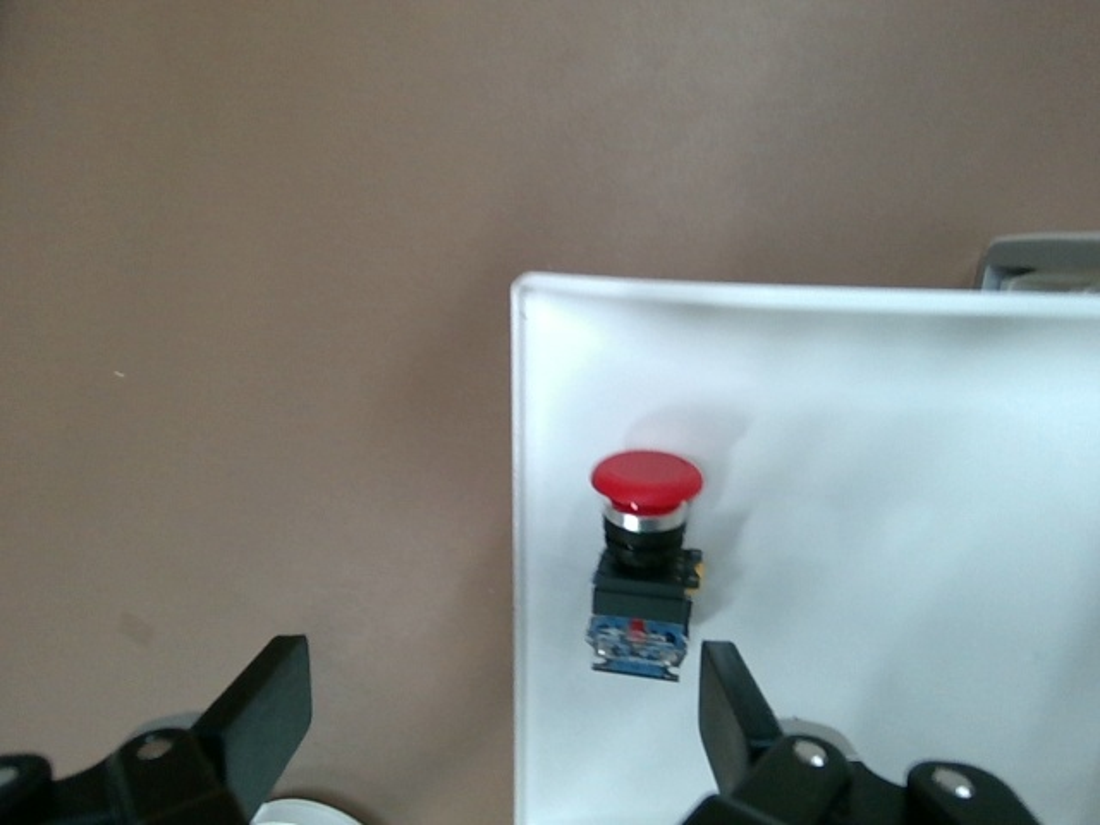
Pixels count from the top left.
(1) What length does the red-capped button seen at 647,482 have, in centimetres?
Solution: 3.8
